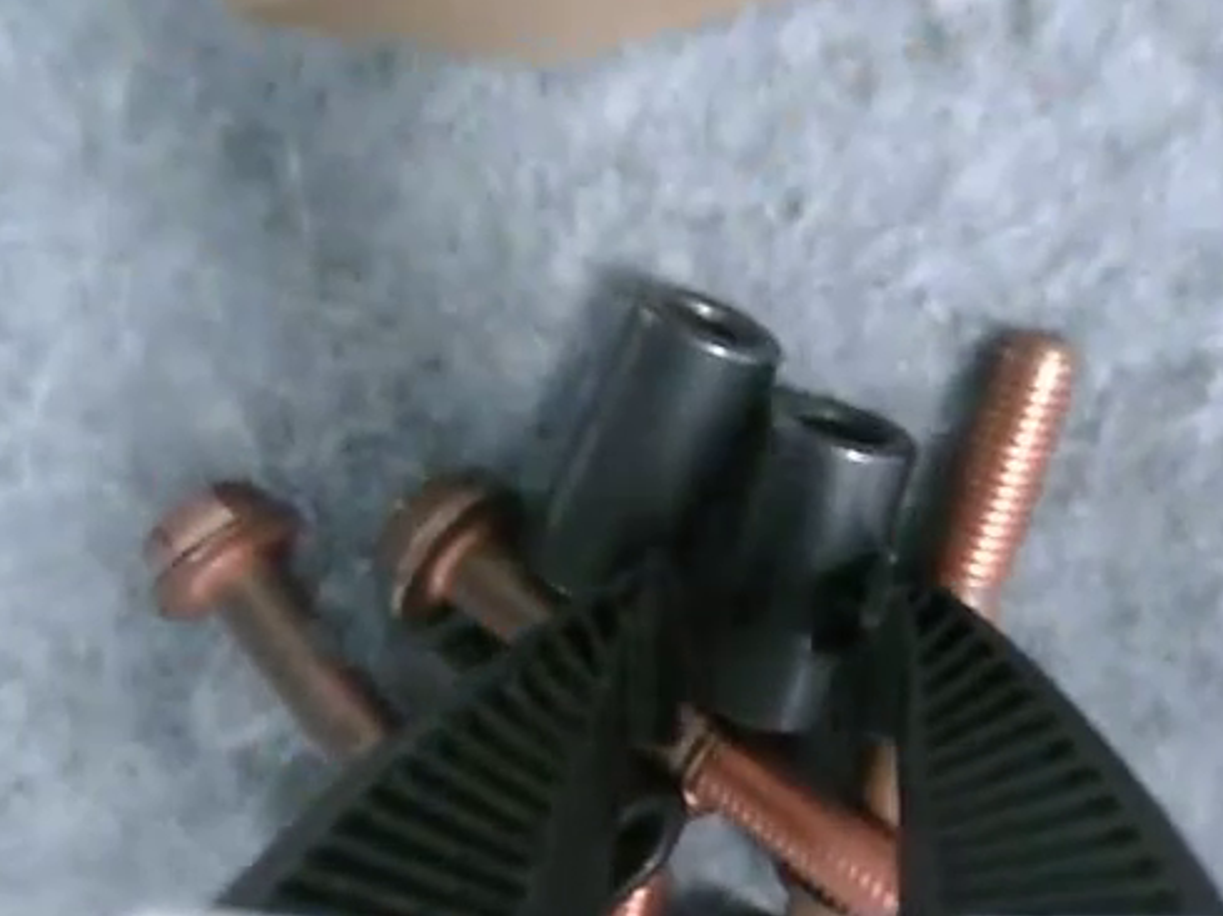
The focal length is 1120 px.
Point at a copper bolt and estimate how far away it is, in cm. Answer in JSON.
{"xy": [218, 555], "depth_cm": 14.6}
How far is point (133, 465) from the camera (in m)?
0.165
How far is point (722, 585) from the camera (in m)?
0.120
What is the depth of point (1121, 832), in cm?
8.8
